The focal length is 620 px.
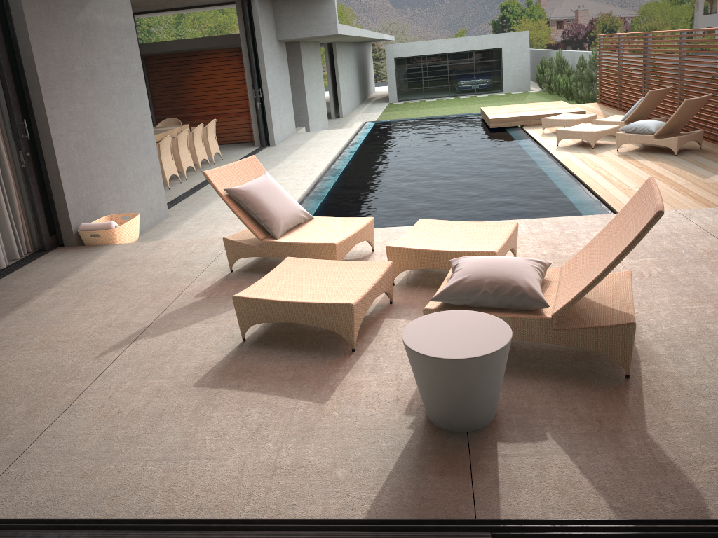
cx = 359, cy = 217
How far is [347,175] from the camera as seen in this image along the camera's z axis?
32.9ft

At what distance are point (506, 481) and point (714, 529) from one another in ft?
2.22

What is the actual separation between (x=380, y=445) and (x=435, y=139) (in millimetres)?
10682

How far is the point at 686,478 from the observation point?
89.0 inches

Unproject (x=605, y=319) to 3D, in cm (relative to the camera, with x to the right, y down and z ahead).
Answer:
(118, 49, 298)

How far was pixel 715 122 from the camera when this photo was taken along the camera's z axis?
990 cm

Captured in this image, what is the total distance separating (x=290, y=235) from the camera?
4.85 meters

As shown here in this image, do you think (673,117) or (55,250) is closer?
(55,250)

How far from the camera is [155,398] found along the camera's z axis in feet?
10.4

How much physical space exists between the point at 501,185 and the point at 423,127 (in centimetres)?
697

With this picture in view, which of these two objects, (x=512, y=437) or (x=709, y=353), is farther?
(x=709, y=353)

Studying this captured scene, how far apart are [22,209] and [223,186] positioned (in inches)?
96.4

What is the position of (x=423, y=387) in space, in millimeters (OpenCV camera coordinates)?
(275, 732, 2653)

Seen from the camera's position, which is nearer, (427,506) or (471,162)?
(427,506)

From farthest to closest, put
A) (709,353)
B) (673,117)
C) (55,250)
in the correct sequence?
(673,117) → (55,250) → (709,353)

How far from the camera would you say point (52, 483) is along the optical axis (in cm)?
258

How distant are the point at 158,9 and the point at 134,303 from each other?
37.9 feet

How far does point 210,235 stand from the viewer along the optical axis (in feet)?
23.8

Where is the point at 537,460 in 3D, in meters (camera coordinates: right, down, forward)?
(0.70, 0.96, 2.43)

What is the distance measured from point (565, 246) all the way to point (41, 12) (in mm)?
5212

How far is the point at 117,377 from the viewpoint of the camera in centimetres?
342

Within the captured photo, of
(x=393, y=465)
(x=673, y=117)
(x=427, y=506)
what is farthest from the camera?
(x=673, y=117)

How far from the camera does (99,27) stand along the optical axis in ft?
22.6
